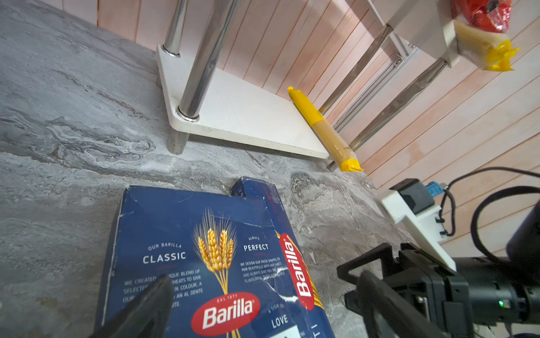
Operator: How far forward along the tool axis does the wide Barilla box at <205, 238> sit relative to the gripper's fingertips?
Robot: 59 mm.
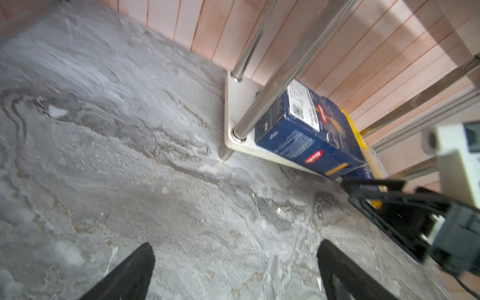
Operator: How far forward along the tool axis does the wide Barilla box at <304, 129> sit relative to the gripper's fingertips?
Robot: 182 mm.
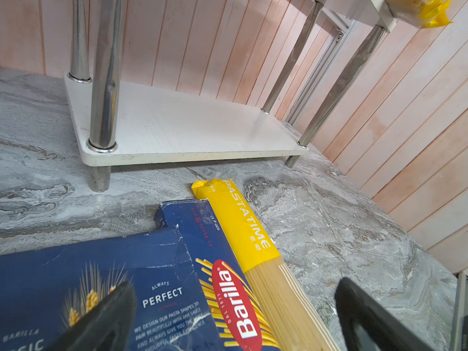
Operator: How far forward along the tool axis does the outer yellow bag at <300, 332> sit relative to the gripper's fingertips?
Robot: 64 mm.
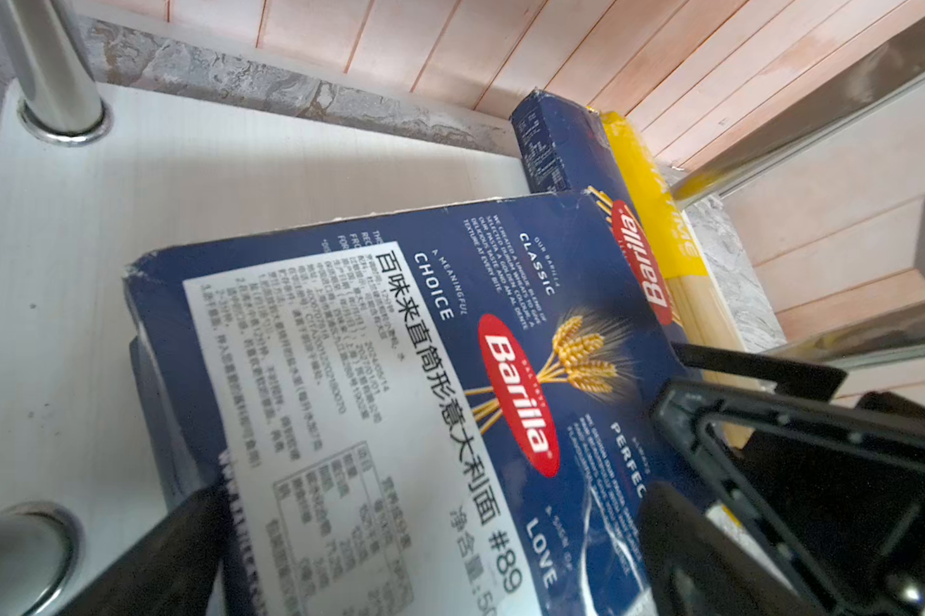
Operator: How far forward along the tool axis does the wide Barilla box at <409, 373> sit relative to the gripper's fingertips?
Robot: 40 mm.
